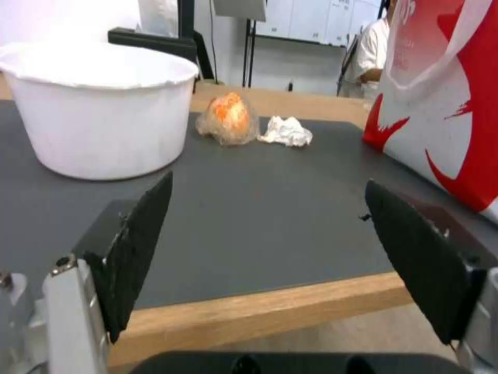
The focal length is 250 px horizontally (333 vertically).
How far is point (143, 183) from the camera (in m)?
0.304
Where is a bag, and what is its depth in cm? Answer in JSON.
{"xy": [433, 118], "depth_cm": 37.1}
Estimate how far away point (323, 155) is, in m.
0.453
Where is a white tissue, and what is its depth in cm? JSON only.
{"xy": [288, 131], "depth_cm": 45.3}
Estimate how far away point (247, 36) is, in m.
2.556
